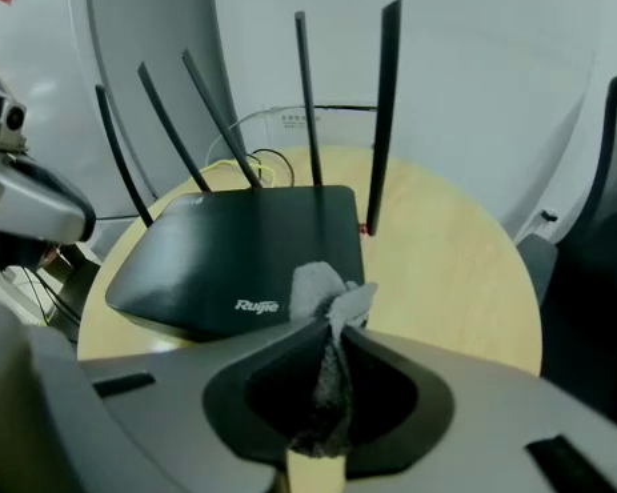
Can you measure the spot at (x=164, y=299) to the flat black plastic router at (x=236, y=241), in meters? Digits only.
0.080

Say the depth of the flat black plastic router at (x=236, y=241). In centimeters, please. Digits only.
18.8

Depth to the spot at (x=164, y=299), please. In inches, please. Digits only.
6.1

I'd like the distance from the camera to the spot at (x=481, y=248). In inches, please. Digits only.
7.5

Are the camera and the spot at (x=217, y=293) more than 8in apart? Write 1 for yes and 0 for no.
0

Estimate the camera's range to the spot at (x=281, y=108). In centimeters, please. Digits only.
43.0

